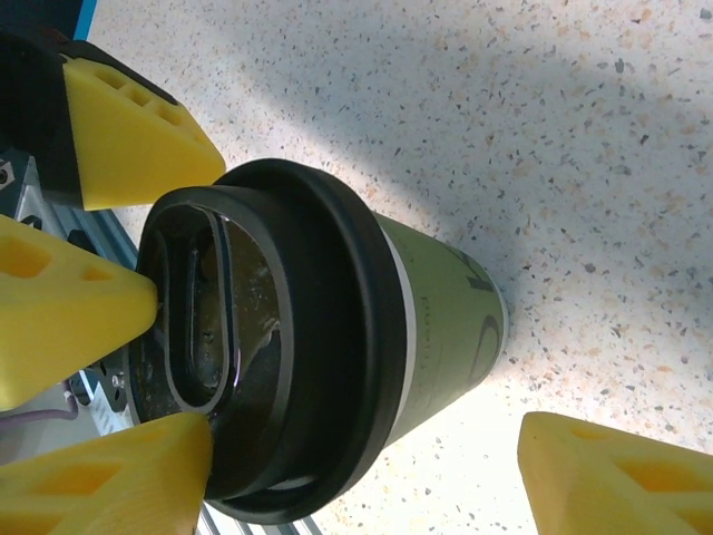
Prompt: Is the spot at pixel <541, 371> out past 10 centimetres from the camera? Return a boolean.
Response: true

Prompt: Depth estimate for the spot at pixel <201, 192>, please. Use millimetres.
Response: 94 millimetres

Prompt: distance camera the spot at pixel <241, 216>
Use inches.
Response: 3.4 inches

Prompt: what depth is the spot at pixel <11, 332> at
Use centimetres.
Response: 8.6 centimetres

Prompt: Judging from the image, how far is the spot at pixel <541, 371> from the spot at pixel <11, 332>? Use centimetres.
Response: 16.5 centimetres

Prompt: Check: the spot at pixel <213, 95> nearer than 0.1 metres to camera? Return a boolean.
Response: false

